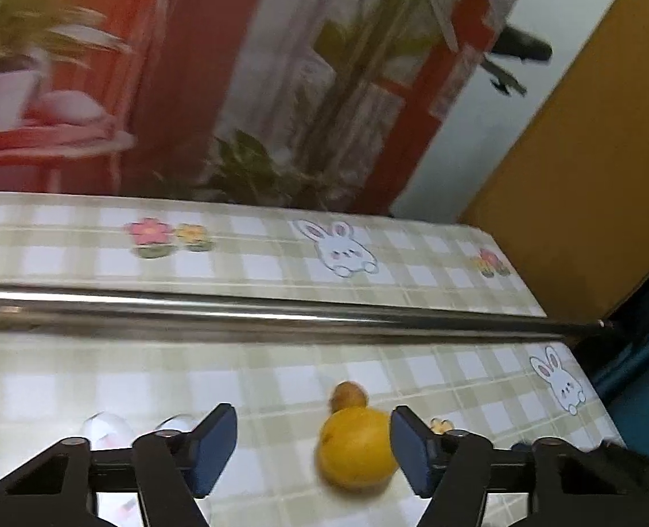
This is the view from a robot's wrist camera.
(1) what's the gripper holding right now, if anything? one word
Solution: nothing
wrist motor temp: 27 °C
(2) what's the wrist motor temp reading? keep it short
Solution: 27 °C
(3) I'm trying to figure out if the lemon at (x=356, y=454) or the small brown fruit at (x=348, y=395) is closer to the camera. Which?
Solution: the lemon
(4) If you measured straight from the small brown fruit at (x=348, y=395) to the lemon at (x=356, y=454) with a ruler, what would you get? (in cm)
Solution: about 5.1 centimeters
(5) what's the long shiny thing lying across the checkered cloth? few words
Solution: a metal rod or pole
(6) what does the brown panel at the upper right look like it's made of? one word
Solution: wood
